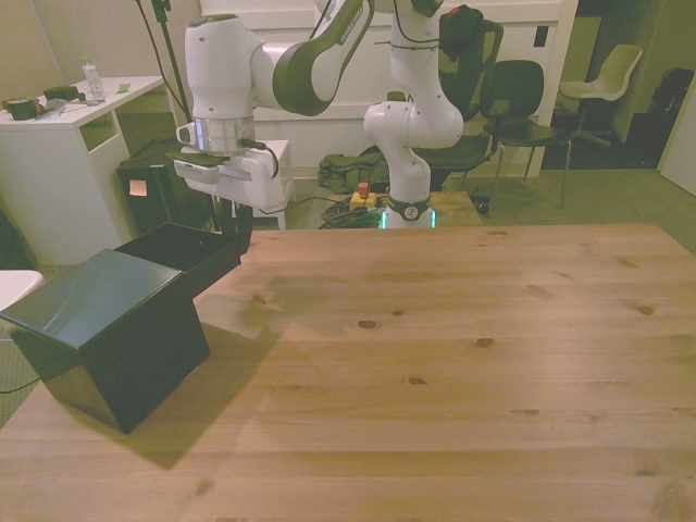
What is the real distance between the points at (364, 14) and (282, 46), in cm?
15.9
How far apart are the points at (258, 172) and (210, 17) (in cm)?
20.3
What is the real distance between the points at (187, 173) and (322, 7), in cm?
36.1
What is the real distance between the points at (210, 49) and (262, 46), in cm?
9.6
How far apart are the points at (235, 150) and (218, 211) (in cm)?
12.6
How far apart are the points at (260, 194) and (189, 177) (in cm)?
16.9
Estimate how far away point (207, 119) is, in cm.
59.0
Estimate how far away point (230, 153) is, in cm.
62.2
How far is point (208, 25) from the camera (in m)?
0.546
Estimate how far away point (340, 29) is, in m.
0.614
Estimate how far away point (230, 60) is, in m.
0.564
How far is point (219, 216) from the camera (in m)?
0.702
